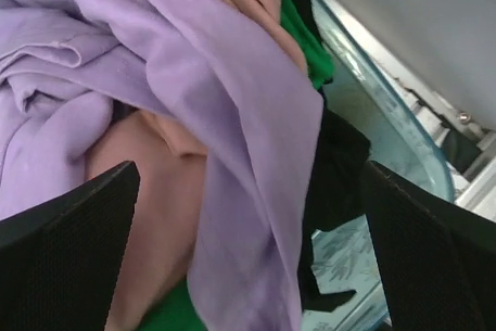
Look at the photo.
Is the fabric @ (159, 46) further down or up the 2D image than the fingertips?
Up.
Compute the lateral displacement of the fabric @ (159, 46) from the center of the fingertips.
34 mm to the left.
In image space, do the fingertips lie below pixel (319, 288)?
No.
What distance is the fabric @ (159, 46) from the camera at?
162 mm.
